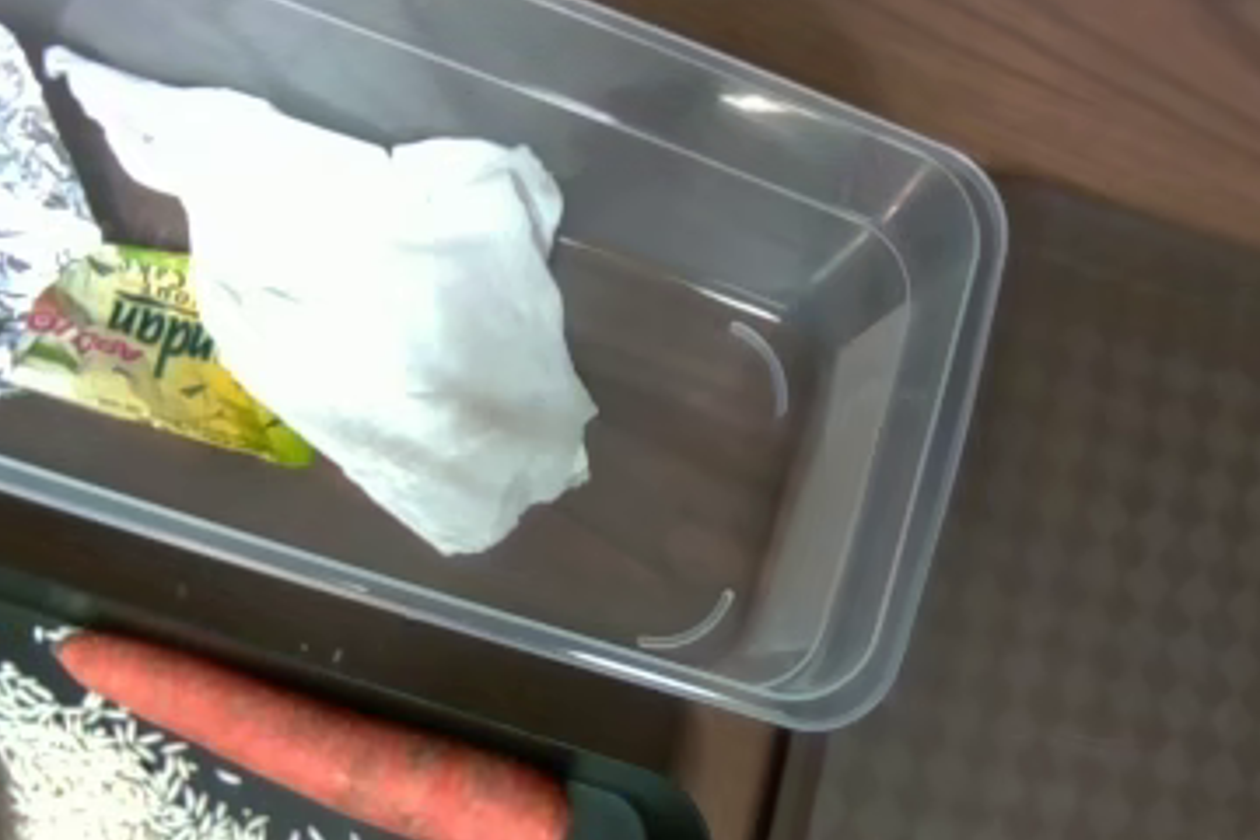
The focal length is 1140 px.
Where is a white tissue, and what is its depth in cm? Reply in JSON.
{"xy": [383, 313], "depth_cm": 29.0}
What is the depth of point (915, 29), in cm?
36.4
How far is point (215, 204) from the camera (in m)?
0.295
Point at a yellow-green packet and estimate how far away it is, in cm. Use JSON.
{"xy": [117, 355], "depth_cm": 29.0}
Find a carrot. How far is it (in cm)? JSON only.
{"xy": [442, 792], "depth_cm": 28.4}
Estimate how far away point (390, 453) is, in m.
0.296
